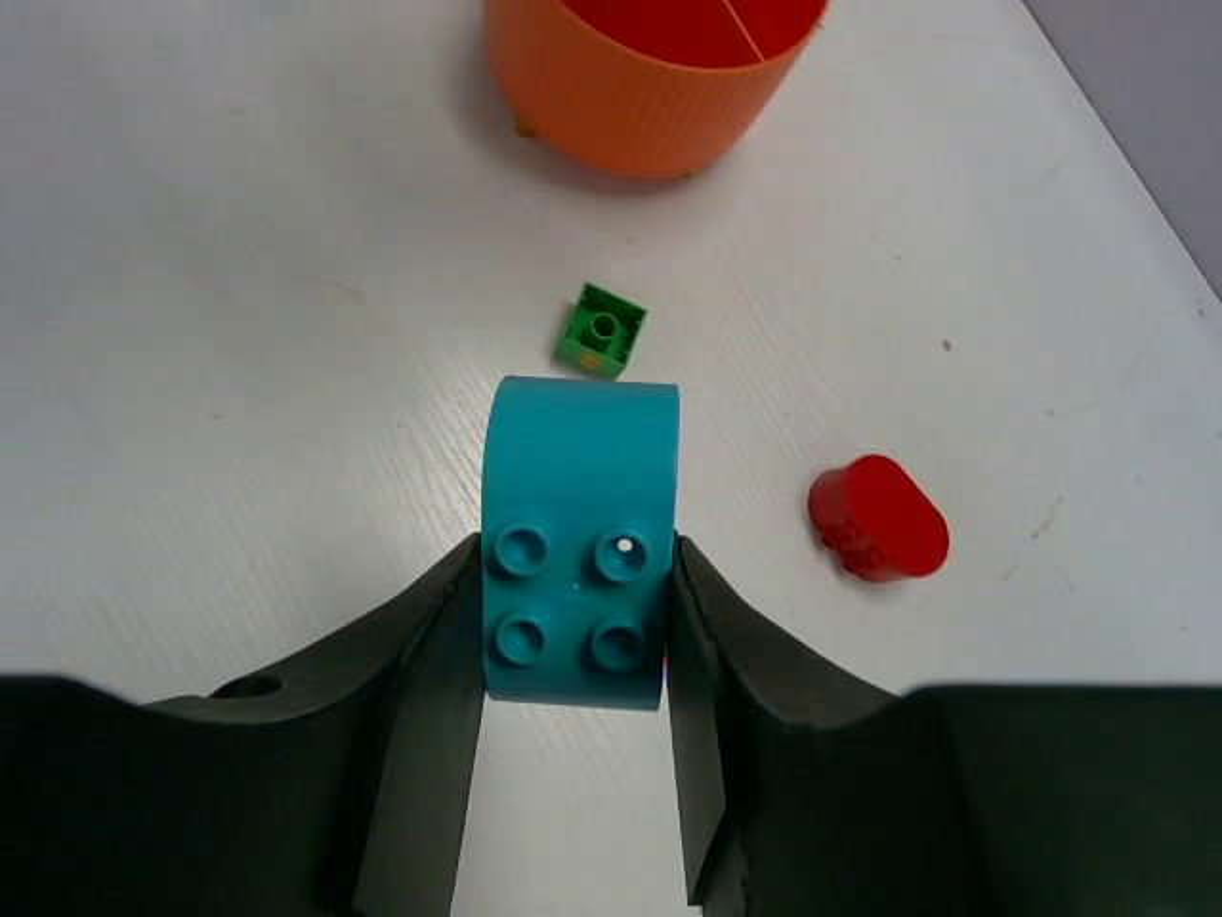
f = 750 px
If a vertical line is drawn on the image halfway between the red rounded lego at (871, 514) and the green lego at (604, 323), is the red rounded lego at (871, 514) to its left or right? -> Right
In a selfie-style mirrored version of this photo, is the red rounded lego at (871, 514) on the left side? -> Yes
If you read the image row by row starting at the bottom edge, which of the red rounded lego at (871, 514) or the green lego at (604, 323) comes up first? -> The red rounded lego
